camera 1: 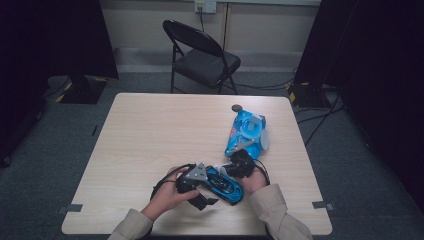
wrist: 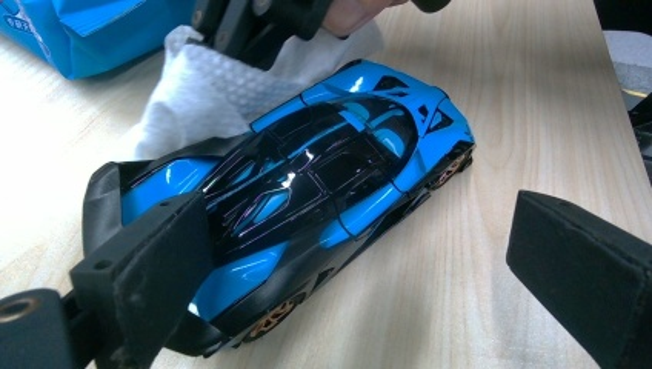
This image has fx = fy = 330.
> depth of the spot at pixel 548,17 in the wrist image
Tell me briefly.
About 23.0 cm.
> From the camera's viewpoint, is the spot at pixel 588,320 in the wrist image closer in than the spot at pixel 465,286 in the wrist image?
Yes.
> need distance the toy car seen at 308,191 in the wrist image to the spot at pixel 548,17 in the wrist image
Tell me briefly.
Straight line: 23.4 cm.
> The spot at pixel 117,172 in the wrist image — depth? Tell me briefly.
Estimated at 9.9 cm.
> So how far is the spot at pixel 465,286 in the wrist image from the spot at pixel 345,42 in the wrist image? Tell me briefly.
approx 11.1 cm
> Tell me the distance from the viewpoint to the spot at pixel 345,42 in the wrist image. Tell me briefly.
Approximately 14.5 cm.
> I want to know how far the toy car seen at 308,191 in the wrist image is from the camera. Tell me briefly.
Somewhere near 10.5 cm.
